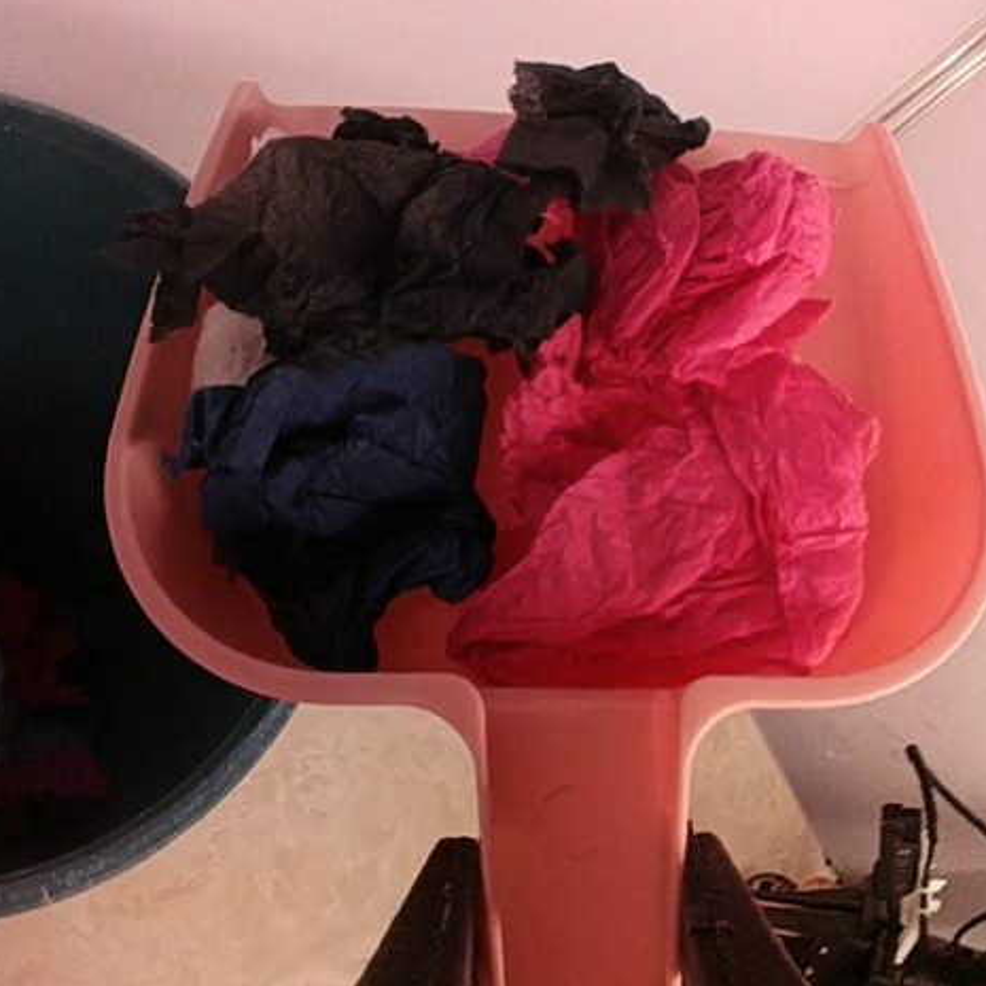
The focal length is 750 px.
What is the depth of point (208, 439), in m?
0.116
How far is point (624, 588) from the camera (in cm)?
11.1
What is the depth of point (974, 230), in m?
0.636
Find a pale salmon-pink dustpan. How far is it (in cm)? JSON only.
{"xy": [940, 497], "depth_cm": 11.9}
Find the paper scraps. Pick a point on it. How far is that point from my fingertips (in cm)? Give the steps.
Where the fingertips would meet: pixel (575, 867), depth: about 9.4 cm
Paper scraps: pixel (671, 473), depth: about 11.7 cm
Ahead = object depth - fingertip depth = 11.7 - 9.4 = 2.3 cm
Right of the fingertips: about 1.5 cm
Down from the fingertips: about -5.4 cm
Total distance = sqrt(ahead^2 + right^2 + down^2) = sqrt(2.3^2 + 1.5^2 + (-5.4)^2) = 6.1 cm
